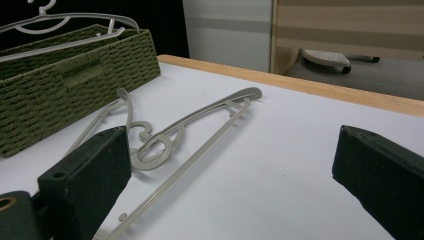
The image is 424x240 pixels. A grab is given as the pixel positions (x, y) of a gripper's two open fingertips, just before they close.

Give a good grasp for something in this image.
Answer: [[224, 121], [243, 129]]

